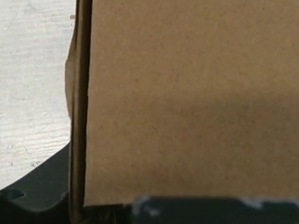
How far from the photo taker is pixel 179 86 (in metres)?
0.073

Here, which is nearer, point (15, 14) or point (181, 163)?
point (181, 163)

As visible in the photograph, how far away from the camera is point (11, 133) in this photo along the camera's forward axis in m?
0.243

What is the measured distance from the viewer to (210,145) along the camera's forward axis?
0.227 feet

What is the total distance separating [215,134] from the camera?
70mm

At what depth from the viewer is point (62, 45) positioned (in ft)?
0.839

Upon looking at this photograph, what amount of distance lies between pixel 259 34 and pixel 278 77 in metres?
0.010

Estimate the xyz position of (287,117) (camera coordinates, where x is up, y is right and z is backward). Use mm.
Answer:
(-1, 26, -71)

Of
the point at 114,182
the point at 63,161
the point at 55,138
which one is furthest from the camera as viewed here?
the point at 55,138

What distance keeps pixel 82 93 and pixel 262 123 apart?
35mm

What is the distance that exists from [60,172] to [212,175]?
4.0cm

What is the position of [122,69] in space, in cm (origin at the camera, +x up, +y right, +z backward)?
(0.9, -0.6, -7.4)

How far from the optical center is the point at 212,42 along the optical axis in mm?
76

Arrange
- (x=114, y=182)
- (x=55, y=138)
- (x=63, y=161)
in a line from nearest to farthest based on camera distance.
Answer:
1. (x=114, y=182)
2. (x=63, y=161)
3. (x=55, y=138)

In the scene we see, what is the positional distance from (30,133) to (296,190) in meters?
0.207

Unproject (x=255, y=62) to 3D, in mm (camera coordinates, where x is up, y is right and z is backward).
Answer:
(10, 21, -75)

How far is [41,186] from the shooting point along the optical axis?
0.079 metres

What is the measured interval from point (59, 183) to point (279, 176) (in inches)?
1.79

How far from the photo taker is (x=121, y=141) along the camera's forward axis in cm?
7.0

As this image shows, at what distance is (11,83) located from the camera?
25.0 cm

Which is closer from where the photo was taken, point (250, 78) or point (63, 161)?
point (250, 78)

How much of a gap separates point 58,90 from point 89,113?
0.612 feet
